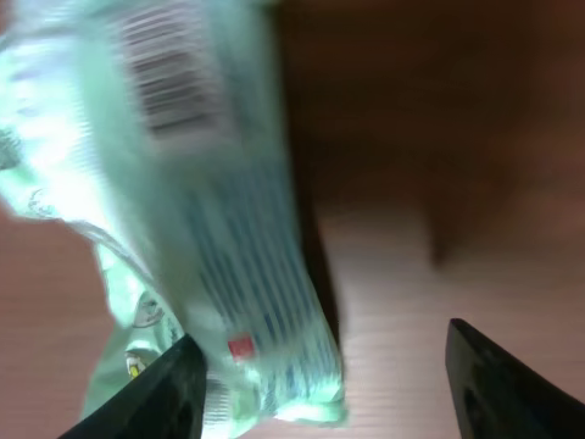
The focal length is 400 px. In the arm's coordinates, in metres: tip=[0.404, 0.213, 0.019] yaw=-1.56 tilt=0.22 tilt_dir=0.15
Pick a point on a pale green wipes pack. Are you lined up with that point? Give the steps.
Pale green wipes pack: pixel (107, 111)
Going straight down, the gripper lands at: (317, 318)
Gap right in the picture ≈ -0.046 m
Gap up in the picture ≈ 0.059 m
Picture right, in the arm's axes = (cos(yaw), sin(yaw)) = (cos(-1.56), sin(-1.56)) = (0.011, -1.000)
Picture up, in the arm's axes = (-sin(yaw), cos(yaw)) = (1.000, 0.011)
Move = gap right · picture right + gap up · picture up = -0.046 · (0.011, -1.000) + 0.059 · (1.000, 0.011) = (0.058, 0.047) m
New position = tip + move = (0.404, 0.213) + (0.058, 0.047) = (0.462, 0.260) m
Distance to move = √(0.058² + 0.047²) = 0.075 m
Lined up (within 0.02 m)? 0.075 ≥ 0.02, so no
